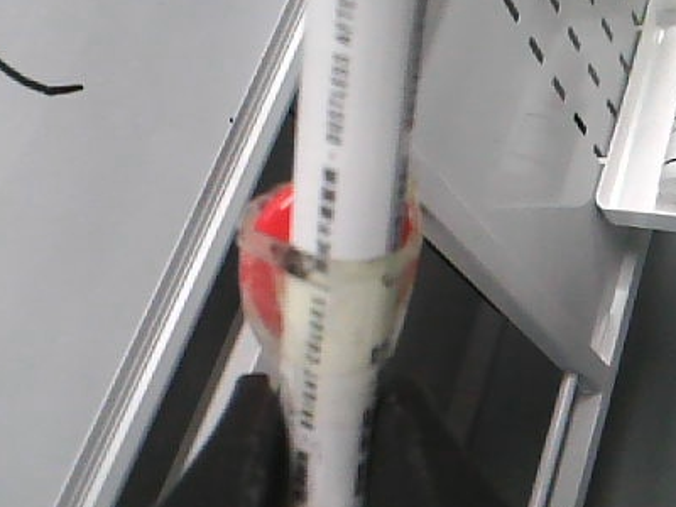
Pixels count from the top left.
(1) From where the camera sits, does pixel column 27, row 259 lie nearer than pixel column 321, row 107? (yes/no)
Solution: No.
(2) In this image, which is closer: pixel column 577, row 230 or pixel column 158, row 360? Reply in plain English.
Solution: Looks like pixel column 158, row 360.
(3) At what distance from the camera does the white perforated panel at column 536, row 115 appear? Reply in plain English.
Solution: Somewhere near 514 millimeters.
